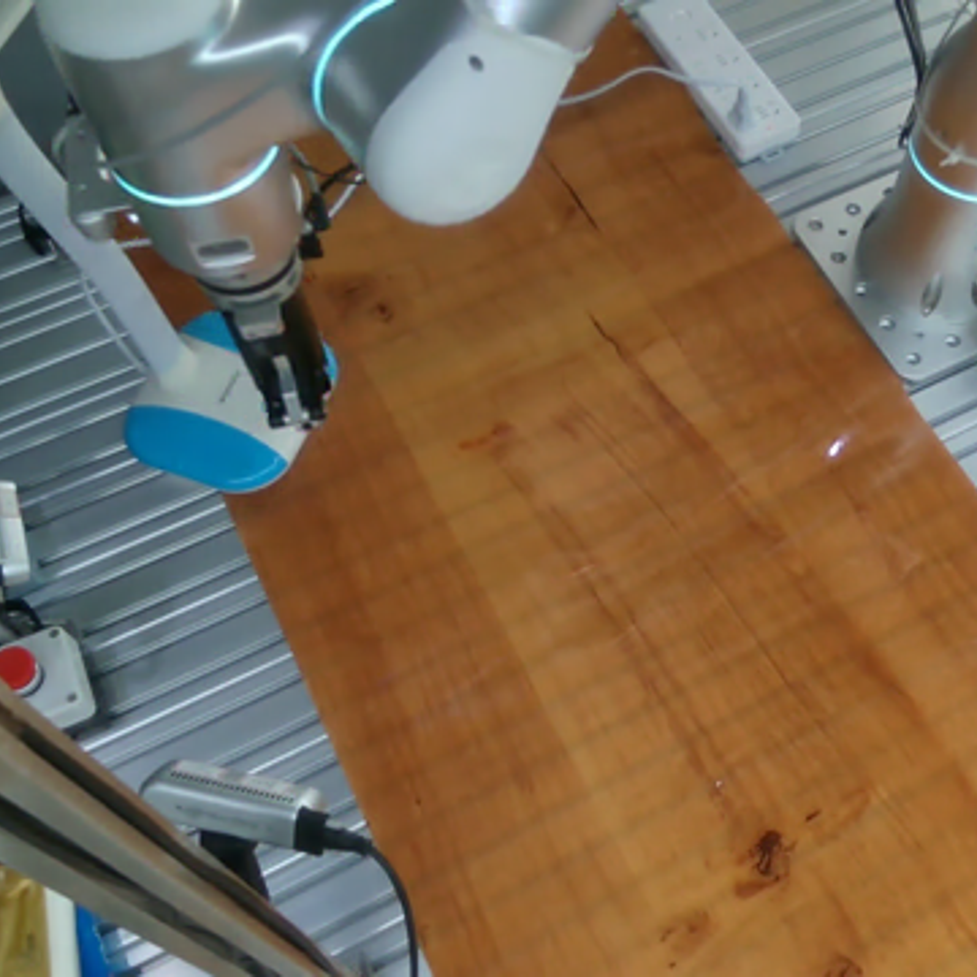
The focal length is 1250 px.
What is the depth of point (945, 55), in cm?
101.0
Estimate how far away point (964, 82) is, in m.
0.992
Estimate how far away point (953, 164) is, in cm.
105.6
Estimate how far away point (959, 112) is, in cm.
101.3
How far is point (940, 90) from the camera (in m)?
1.022
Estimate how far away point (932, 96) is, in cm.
103.6
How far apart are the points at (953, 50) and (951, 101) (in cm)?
4.0
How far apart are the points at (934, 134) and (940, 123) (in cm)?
1.4
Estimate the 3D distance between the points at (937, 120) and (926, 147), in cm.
3.4
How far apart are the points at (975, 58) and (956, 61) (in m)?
0.023
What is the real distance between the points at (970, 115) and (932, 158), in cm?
6.8
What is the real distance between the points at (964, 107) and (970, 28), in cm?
6.3
